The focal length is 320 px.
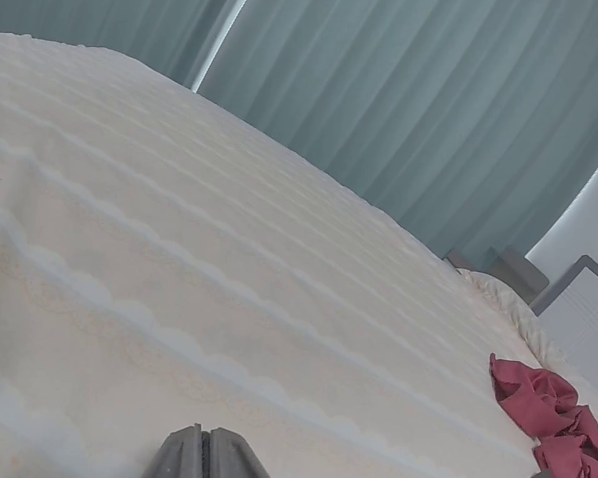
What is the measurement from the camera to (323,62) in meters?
1.23

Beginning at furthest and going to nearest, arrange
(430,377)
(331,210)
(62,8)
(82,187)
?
(62,8), (331,210), (430,377), (82,187)

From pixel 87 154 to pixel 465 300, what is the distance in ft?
3.02

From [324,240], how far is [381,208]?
1.11m

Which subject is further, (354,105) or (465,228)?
(465,228)

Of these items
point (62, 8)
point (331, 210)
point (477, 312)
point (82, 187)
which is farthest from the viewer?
point (62, 8)

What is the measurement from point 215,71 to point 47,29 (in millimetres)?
841

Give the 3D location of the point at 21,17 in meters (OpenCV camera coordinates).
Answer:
(-1.199, -1.114, 0.999)

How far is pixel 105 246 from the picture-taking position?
0.17 meters

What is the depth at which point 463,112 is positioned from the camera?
4.393 ft

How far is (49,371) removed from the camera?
3.66 inches

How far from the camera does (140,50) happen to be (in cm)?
114.4

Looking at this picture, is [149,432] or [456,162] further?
[456,162]

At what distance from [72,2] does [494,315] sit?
203.0 centimetres

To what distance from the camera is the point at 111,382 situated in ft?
0.36

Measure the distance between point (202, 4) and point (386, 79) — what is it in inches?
30.55

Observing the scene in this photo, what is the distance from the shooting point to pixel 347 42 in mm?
1203

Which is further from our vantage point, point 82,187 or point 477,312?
point 477,312

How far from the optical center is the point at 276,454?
0.448 ft

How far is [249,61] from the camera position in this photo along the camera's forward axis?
3.959ft

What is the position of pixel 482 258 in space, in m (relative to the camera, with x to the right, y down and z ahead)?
(0.967, 0.085, 1.673)

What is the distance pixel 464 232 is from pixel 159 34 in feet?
5.34

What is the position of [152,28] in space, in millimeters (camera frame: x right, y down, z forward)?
(-538, -880, 1112)
